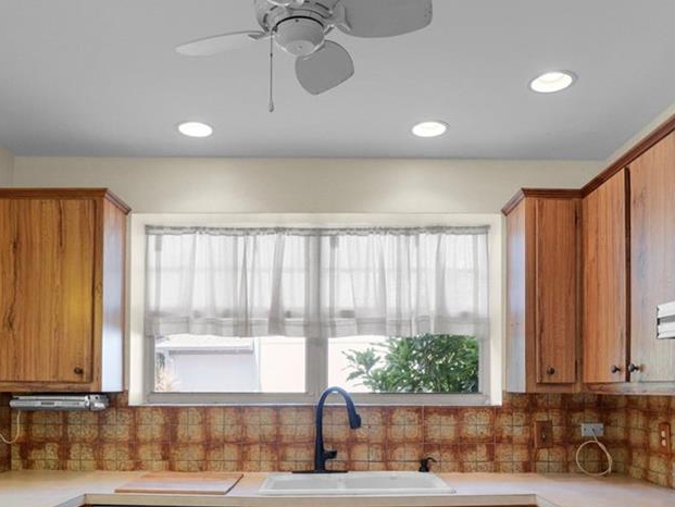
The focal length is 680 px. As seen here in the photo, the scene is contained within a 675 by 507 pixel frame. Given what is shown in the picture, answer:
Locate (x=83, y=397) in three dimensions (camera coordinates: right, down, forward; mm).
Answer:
(-1215, 696, 3105)

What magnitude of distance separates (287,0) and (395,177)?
1.99 m

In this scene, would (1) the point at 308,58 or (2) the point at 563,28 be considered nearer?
(1) the point at 308,58

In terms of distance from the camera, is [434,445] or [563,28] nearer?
[563,28]

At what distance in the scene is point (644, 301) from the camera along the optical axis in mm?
2495

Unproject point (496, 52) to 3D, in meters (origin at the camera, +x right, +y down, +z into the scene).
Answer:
(0.55, -0.67, 2.57)

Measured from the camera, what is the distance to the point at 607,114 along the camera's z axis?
3130 millimetres

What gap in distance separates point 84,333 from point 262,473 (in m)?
1.10

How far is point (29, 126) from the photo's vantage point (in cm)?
322

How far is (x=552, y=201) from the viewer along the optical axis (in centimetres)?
324

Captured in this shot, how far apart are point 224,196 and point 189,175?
21 cm

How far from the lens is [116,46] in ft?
8.18

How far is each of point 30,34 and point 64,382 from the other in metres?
1.51

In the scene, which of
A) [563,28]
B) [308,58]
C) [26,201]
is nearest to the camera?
[308,58]

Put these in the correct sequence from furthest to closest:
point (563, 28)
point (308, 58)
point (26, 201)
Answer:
point (26, 201) → point (563, 28) → point (308, 58)

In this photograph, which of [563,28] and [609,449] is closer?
[563,28]

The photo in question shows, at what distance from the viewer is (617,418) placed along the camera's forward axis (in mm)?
3340

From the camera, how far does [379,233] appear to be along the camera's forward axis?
148 inches

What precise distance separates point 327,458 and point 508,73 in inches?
74.1

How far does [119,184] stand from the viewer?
361cm

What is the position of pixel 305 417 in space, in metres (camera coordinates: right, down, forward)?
(-0.17, 0.87, 3.42)

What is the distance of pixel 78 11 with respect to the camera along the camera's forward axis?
2.28 meters

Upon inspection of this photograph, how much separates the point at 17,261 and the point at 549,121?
2519 mm
